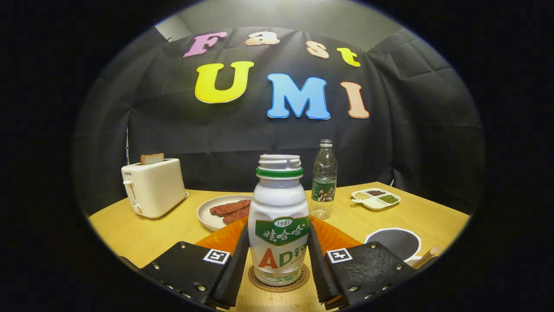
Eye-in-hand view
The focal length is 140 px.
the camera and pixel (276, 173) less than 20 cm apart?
yes
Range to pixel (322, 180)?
30.3 cm
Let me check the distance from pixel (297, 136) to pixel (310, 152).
11.6 cm
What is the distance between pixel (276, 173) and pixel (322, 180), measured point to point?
22.8 cm
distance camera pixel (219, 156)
62.3 cm
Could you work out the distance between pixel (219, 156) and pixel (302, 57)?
84.6 cm
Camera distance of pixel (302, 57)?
66.2 cm
